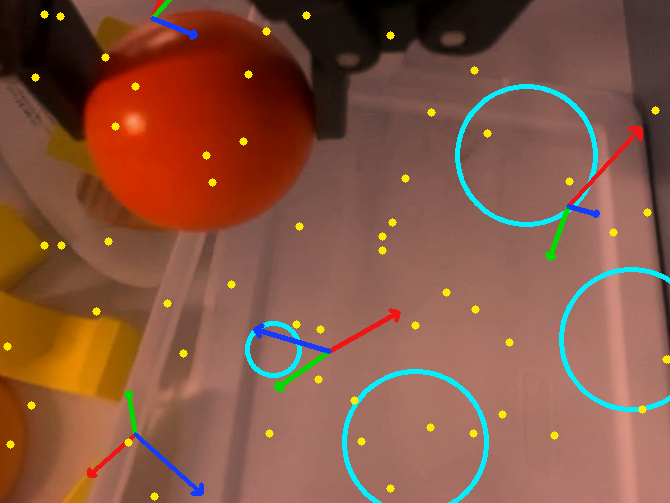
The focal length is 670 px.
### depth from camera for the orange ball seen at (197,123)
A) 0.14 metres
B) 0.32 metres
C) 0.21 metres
A

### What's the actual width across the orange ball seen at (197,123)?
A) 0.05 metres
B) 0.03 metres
A

